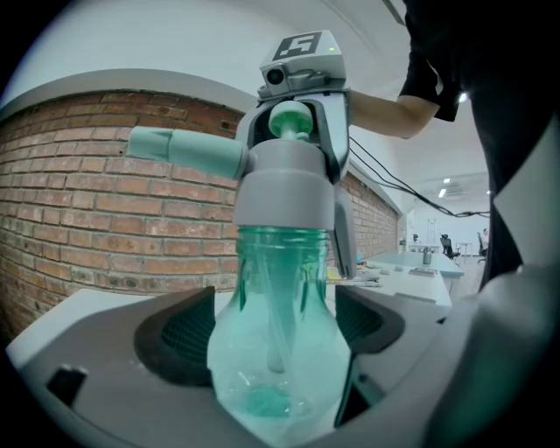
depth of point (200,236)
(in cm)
Around 38.3 centimeters.
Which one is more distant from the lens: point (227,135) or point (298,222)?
Point (227,135), I'd say.
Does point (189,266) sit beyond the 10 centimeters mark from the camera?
yes
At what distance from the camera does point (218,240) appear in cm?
Looks like 41.3 centimeters.
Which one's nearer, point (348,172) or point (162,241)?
Pretty sure it's point (162,241).
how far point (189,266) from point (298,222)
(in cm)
The distance is about 43.0 centimeters.
